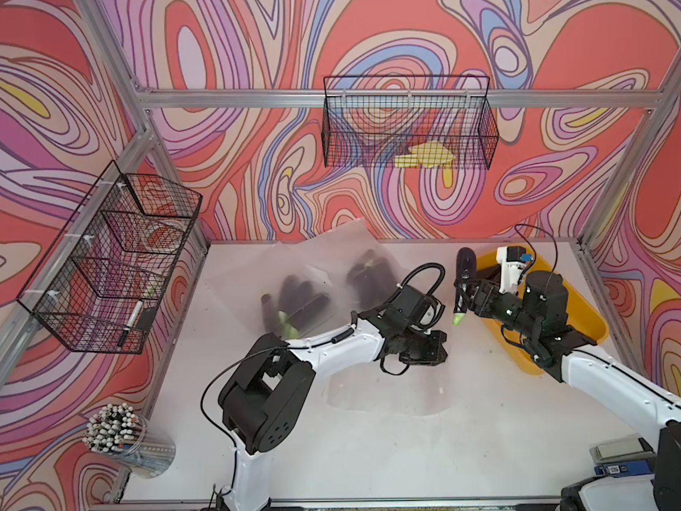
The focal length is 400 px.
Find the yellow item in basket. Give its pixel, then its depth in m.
(427, 154), 0.927 m
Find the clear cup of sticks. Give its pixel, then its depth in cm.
(119, 431), 69.3 cm
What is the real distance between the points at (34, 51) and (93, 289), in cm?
40.5
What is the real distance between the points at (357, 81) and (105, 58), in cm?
51.9
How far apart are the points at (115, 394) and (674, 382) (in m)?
1.233
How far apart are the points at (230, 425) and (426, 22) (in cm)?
83.5
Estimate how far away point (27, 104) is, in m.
0.643
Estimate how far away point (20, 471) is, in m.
0.624
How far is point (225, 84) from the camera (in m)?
0.908
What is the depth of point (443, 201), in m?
1.165
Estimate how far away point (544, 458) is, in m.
0.837
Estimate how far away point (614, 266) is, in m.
1.126
